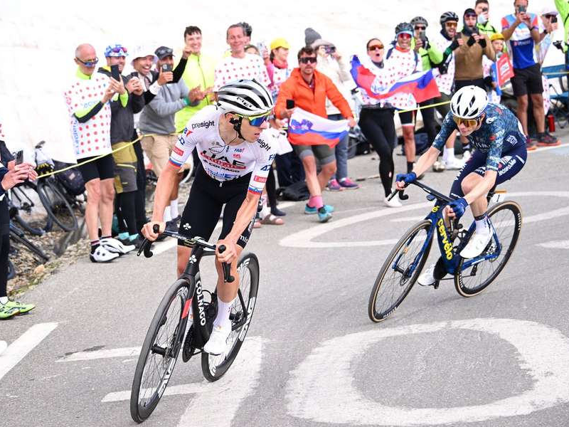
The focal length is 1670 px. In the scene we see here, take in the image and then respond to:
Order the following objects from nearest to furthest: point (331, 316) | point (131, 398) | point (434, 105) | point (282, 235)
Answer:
point (131, 398), point (331, 316), point (282, 235), point (434, 105)

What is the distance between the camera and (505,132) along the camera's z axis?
48.1 feet

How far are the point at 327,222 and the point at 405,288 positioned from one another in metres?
8.01

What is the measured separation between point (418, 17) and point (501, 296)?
13746 millimetres

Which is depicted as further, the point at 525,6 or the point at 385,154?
the point at 525,6

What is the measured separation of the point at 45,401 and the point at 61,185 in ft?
41.6

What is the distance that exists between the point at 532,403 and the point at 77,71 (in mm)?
10385

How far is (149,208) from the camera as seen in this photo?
2525cm

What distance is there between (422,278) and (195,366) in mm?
2997

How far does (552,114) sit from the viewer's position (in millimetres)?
34690

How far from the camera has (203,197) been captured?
12.0 metres

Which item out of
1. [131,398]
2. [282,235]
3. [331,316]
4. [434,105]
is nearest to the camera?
[131,398]

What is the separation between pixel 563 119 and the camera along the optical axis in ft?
114

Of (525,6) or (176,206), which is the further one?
(525,6)

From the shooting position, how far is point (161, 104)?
70.4 feet

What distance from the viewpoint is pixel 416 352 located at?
11961 mm

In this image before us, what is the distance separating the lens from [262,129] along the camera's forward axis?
11266 mm

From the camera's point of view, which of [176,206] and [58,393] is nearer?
[58,393]

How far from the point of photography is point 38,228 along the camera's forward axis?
888 inches

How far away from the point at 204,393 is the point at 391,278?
2.83 metres

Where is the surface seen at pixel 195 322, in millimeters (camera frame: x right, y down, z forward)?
(-588, 715, 11031)

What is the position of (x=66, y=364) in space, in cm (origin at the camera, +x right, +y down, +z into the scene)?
(-165, 114, 1268)

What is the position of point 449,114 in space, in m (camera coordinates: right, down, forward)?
(1.45, -0.87, 14.73)
